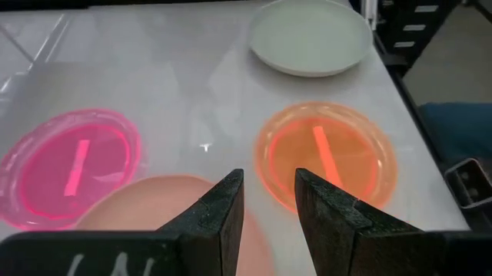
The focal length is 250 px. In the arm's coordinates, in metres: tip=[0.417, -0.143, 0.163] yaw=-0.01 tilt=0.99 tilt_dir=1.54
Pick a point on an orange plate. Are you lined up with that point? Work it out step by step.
Orange plate: pixel (318, 137)
Where the gripper would land if lowered vertically: (255, 258)
Error right in the picture ≈ 0.081 m
Error up in the picture ≈ 0.136 m
Picture right, in the arm's axes = (cos(yaw), sin(yaw)) = (cos(-0.01), sin(-0.01)) = (1.000, -0.010)
Picture up, in the arm's axes = (-sin(yaw), cos(yaw)) = (0.010, 1.000)
Move = error right × picture right + error up × picture up = 0.081 × (1.000, -0.010) + 0.136 × (0.010, 1.000) = (0.082, 0.135) m
Goal = tip + move = (0.417, -0.143) + (0.082, 0.135) = (0.499, -0.008) m
Distance to move = √(0.082² + 0.135²) = 0.158 m
Lined up (within 0.02 m)? 0.158 ≥ 0.02, so no
